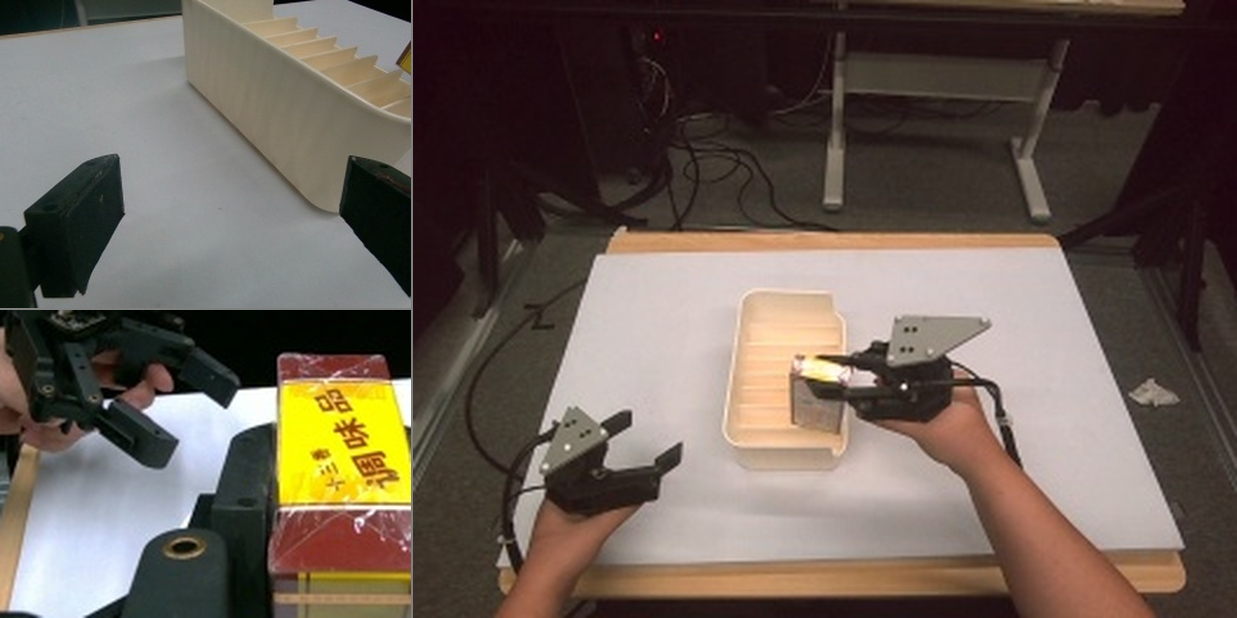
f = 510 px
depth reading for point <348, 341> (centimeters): 120.4
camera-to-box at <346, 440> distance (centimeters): 8.9
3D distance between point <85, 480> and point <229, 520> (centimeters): 33.8
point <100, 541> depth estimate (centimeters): 35.1
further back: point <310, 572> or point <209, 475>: point <209, 475>
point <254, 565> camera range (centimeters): 7.8
